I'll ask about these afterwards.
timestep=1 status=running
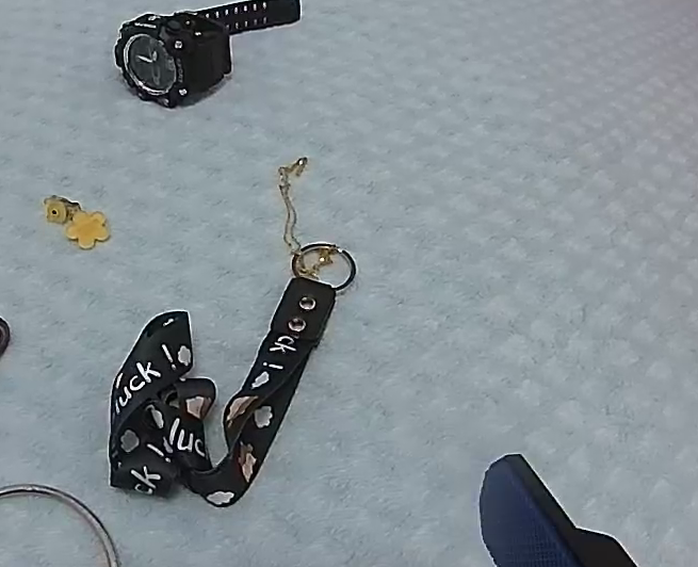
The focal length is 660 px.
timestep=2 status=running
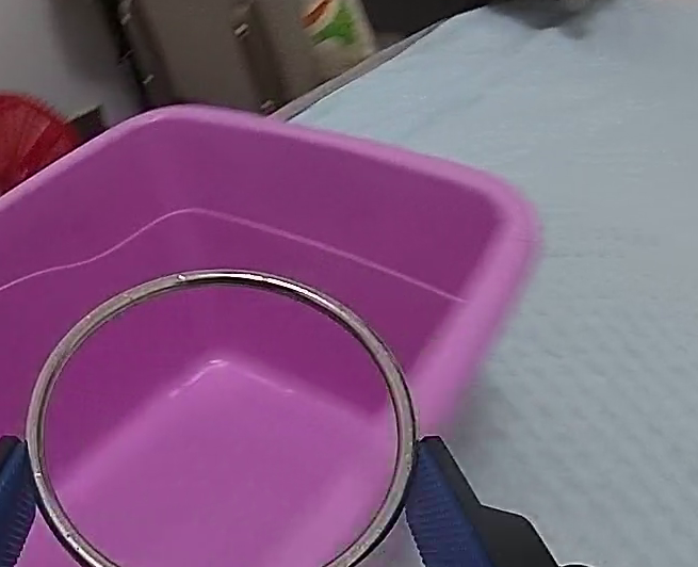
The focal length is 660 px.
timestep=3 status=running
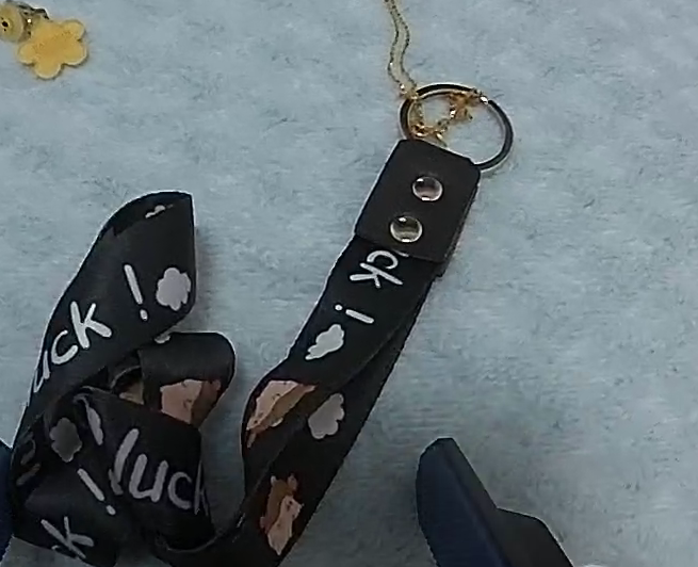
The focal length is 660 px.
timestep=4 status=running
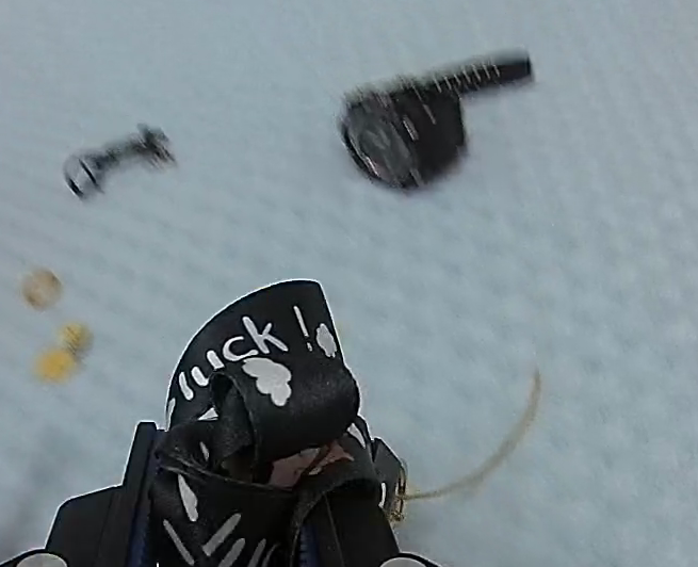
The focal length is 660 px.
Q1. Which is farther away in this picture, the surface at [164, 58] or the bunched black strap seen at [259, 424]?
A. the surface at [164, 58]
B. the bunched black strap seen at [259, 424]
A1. A.

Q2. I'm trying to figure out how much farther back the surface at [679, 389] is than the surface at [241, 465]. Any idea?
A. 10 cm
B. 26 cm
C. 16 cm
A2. C.

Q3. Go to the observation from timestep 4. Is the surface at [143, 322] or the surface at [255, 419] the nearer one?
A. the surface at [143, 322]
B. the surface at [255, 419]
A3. B.

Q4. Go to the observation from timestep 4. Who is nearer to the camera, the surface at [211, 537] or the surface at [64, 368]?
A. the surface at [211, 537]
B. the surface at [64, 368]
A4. A.

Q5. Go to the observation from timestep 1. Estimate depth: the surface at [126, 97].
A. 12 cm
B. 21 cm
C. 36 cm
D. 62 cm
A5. C.

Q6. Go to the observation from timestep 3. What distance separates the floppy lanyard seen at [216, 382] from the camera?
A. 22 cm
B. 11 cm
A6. B.

